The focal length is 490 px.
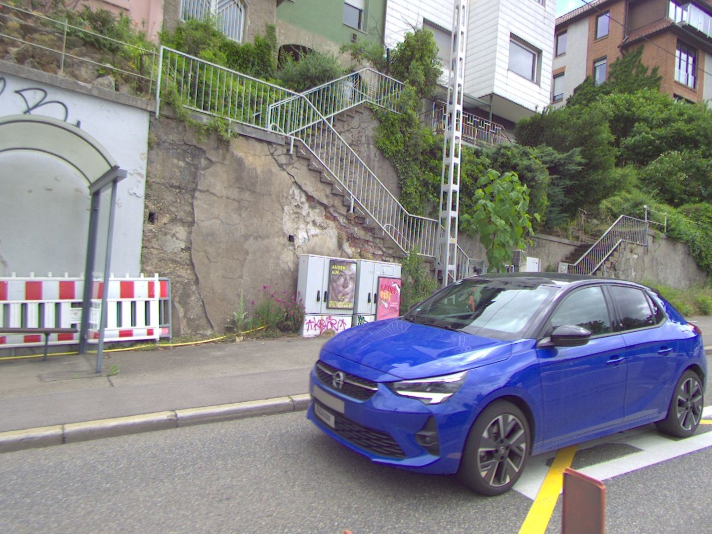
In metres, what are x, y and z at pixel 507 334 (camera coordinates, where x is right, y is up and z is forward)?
(1.19, -0.51, 3.95)

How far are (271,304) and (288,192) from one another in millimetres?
2112

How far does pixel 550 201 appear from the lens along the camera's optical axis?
52.7ft

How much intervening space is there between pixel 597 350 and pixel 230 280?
19.6 feet

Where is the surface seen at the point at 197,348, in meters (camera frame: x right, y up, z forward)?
(-2.37, -1.17, 7.11)

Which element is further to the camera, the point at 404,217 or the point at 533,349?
the point at 404,217

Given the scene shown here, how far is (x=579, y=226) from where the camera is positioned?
20458 millimetres

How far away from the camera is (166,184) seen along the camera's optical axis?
7698 millimetres

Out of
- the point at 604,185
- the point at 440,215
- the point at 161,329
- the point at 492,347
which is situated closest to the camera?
the point at 492,347

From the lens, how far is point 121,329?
711 cm

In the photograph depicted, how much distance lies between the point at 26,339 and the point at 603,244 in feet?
56.3

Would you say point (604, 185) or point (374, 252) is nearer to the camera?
point (374, 252)

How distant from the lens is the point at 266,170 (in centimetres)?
893

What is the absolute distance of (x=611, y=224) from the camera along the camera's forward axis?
65.4 feet

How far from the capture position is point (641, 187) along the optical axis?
77.2 ft

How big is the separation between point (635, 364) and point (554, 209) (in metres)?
14.0

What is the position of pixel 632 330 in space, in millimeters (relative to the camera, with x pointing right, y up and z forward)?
(2352, -518, 4317)

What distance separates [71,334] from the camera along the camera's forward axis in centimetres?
669

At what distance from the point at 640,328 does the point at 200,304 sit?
6193 millimetres

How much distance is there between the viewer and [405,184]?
13.0 metres

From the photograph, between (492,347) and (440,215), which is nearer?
(492,347)

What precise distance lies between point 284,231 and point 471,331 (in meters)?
5.66

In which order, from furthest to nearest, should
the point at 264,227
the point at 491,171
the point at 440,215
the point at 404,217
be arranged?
the point at 440,215
the point at 404,217
the point at 491,171
the point at 264,227
